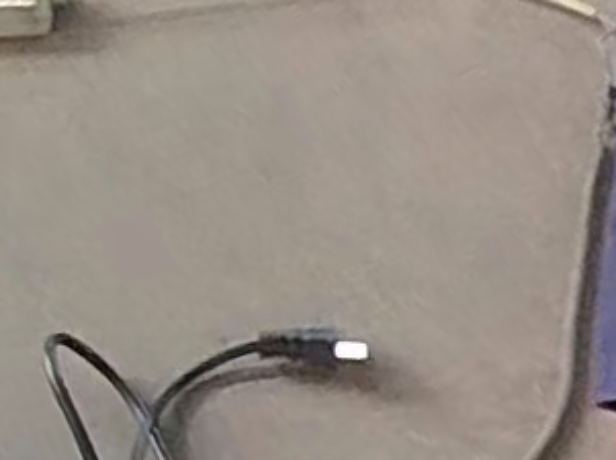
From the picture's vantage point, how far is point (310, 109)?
781 mm

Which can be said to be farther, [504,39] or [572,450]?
[504,39]

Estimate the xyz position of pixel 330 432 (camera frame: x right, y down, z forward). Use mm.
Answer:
(12, 106, 624)

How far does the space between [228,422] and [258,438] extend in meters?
0.019

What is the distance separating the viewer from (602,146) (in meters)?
0.757

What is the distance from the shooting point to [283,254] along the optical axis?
703mm

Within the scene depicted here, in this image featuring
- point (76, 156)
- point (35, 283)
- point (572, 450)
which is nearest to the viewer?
point (572, 450)

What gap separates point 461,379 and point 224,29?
1.070ft

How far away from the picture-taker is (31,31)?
839 mm

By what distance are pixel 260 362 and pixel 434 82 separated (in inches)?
10.09

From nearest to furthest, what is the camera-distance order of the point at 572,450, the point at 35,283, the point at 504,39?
1. the point at 572,450
2. the point at 35,283
3. the point at 504,39

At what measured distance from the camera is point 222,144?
761 mm

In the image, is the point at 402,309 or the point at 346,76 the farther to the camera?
the point at 346,76

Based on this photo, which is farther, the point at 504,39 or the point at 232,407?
the point at 504,39

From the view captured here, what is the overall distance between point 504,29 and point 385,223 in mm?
196

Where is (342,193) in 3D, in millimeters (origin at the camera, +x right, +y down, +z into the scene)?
(21, -22, 737)

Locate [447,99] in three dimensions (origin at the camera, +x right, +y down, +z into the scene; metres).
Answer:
(0.091, -0.086, 0.795)

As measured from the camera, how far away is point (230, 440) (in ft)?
2.038

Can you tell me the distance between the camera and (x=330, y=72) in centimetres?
80.8

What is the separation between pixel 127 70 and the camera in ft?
2.635

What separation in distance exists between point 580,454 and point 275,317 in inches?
6.99

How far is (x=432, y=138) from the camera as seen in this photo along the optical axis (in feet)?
2.563

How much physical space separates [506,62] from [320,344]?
275mm
